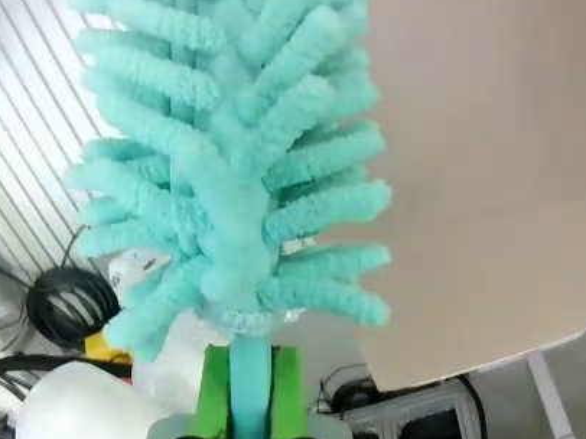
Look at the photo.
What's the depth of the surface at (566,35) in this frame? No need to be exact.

approx. 0.42 meters

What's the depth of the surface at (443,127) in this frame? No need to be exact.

approx. 0.47 meters

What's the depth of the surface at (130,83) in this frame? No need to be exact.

approx. 0.10 meters

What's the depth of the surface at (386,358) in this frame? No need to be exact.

approx. 0.60 meters

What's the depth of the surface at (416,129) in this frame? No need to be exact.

approx. 0.47 meters

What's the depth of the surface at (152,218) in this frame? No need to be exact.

approx. 0.10 meters

